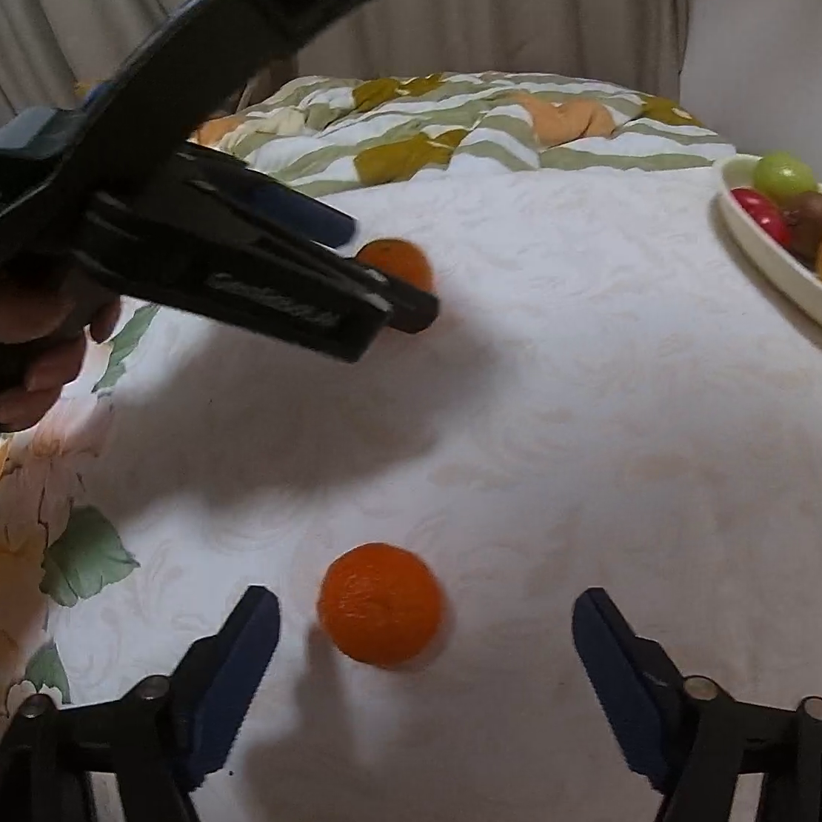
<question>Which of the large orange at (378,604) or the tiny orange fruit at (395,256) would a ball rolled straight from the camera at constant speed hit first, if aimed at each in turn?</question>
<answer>The large orange.</answer>
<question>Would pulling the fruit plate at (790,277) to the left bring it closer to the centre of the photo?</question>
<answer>Yes.</answer>
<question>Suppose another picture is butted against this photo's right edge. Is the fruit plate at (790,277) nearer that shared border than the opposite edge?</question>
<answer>Yes.</answer>
